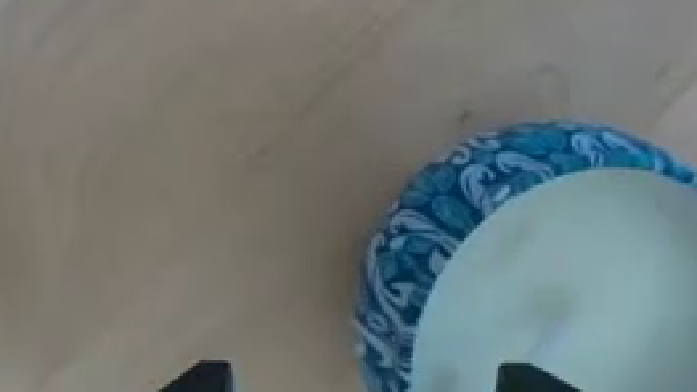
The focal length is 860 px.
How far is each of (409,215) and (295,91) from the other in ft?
0.099

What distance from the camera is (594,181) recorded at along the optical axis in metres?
0.120

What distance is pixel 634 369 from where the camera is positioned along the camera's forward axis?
0.132m

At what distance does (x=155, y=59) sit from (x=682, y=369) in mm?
95

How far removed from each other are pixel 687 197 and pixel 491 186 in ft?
0.091

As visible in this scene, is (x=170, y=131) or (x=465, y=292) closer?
(x=465, y=292)

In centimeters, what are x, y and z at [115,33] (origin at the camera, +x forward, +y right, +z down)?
(13.6, -3.7, -2.6)

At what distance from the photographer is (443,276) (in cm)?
11.9

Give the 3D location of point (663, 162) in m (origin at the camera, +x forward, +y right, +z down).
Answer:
(0.123, 0.043, -0.004)

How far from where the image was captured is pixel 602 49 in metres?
0.153

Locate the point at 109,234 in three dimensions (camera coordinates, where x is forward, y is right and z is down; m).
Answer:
(0.142, -0.040, 0.007)

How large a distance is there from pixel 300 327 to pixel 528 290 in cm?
4.6

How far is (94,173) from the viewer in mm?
140

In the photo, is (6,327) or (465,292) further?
(6,327)

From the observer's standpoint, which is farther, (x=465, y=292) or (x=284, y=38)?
(x=284, y=38)

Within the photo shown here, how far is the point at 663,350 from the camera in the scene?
0.431 feet

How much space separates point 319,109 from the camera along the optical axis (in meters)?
0.145

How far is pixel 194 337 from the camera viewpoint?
149 mm

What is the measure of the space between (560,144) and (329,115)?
0.129ft

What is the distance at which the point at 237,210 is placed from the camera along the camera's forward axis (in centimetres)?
14.6

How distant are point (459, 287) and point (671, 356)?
0.037m
